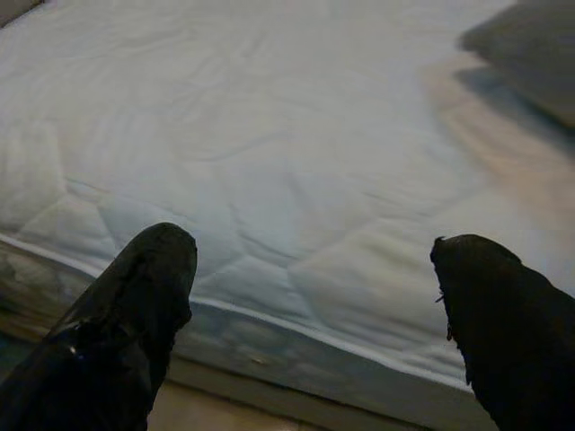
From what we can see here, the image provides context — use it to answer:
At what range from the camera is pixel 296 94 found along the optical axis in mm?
391

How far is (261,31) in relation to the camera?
48.8cm

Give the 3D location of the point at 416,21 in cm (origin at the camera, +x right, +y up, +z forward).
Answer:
(16.7, 24.9, 46.9)

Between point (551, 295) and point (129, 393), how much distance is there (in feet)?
0.260

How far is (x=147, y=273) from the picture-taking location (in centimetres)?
7.4

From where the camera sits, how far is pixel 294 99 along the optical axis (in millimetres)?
385

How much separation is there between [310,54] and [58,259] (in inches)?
14.24

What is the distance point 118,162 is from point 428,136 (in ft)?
0.987

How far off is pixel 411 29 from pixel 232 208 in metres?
0.341

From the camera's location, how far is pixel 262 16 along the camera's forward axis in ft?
1.696

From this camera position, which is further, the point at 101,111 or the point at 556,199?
the point at 101,111

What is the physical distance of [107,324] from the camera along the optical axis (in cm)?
6.0

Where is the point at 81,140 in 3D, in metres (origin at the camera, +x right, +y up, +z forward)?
(-0.221, 0.076, 0.381)

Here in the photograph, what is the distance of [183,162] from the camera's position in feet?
1.137

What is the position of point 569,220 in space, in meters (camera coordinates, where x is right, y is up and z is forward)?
(0.210, -0.006, 0.270)

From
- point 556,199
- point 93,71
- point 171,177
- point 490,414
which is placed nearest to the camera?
point 490,414

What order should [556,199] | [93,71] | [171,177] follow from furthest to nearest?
[93,71]
[171,177]
[556,199]

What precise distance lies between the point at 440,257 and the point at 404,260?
18.4 cm

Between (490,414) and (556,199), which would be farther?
(556,199)

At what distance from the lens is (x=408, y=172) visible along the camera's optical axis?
30.9 centimetres

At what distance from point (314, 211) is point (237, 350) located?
18.3 cm

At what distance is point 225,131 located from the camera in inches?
14.32

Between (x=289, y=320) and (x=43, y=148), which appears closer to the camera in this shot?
(x=289, y=320)
